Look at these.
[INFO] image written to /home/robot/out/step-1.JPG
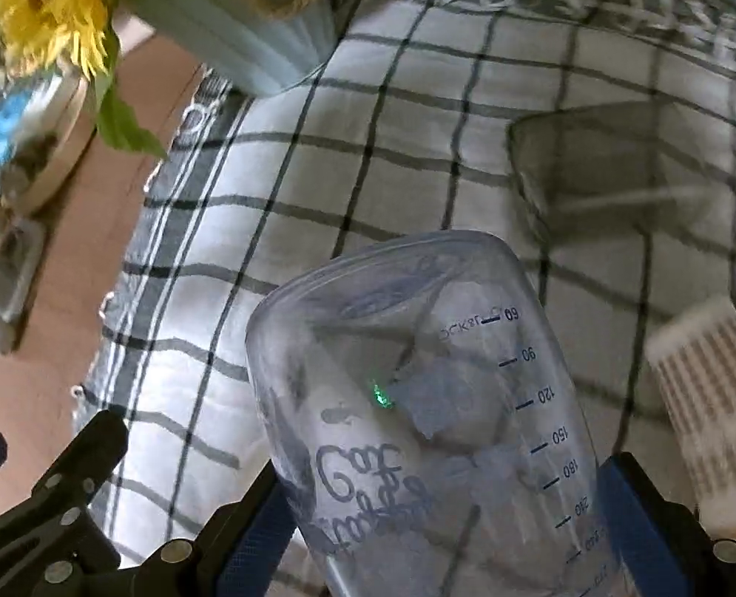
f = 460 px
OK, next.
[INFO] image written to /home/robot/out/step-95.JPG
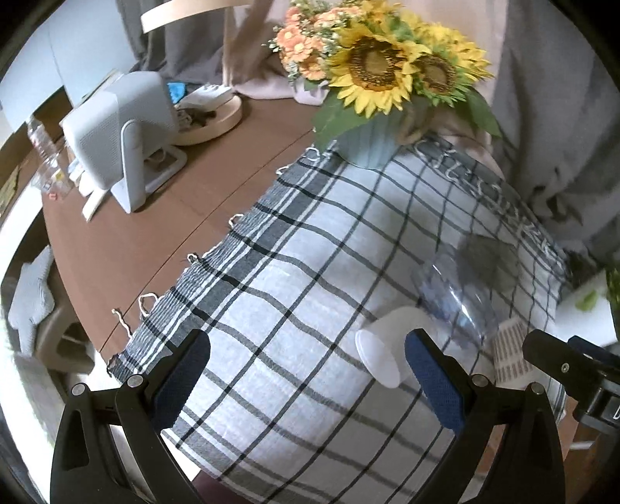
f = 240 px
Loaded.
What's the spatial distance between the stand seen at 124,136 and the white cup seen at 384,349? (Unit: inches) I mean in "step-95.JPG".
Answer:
14.8 in
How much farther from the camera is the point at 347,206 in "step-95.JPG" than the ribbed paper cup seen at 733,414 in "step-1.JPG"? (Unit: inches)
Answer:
7.4 in
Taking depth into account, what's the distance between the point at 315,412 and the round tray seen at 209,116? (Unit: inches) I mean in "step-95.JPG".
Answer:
19.5 in
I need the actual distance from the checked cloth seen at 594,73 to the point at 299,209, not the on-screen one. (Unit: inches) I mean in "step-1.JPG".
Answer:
8.6 in
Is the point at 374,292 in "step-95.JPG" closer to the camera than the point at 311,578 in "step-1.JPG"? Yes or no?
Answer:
No
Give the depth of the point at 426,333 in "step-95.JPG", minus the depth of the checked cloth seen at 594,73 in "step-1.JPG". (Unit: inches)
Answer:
-6.3 in
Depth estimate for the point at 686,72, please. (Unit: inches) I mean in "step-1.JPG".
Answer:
9.2 in
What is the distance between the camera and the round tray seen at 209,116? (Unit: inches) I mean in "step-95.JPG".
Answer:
14.2 in
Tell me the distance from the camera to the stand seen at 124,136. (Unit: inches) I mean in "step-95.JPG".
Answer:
7.8 in
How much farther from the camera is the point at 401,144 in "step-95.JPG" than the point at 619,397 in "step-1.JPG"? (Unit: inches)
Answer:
3.7 in
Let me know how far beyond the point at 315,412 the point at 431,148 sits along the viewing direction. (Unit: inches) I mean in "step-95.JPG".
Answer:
6.1 in
